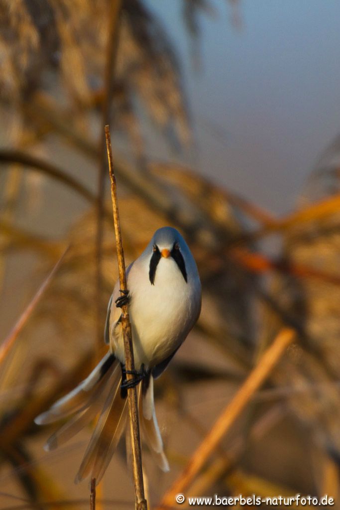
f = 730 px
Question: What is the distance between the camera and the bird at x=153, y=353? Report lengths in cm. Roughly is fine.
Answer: 37 centimetres

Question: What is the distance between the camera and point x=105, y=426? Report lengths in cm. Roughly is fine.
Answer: 37 centimetres

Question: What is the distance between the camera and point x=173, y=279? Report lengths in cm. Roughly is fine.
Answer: 34 centimetres

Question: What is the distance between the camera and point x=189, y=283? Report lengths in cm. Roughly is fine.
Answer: 34 centimetres

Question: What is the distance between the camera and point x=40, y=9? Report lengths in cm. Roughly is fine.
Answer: 47 centimetres

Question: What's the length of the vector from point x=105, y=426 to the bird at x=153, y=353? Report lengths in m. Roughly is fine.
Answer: 0.04 metres

